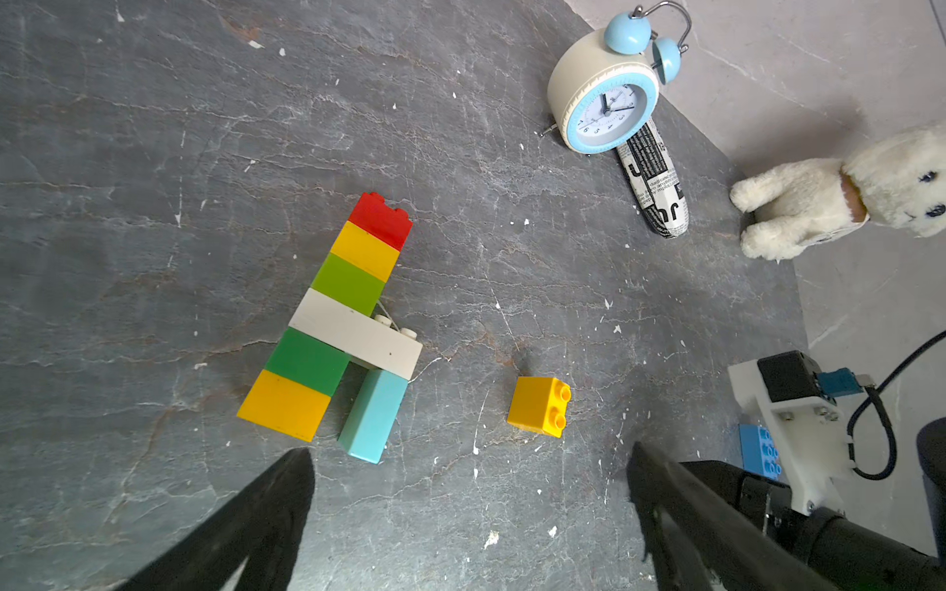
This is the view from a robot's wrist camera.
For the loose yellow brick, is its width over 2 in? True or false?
False.
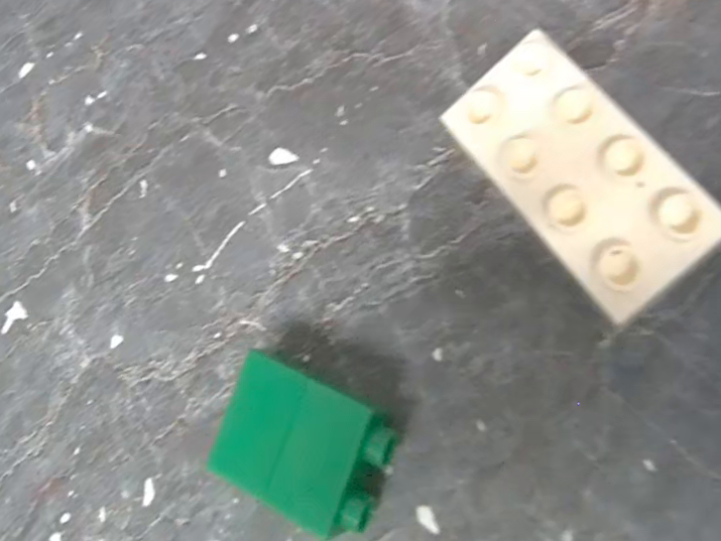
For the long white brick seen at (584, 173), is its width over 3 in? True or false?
False.
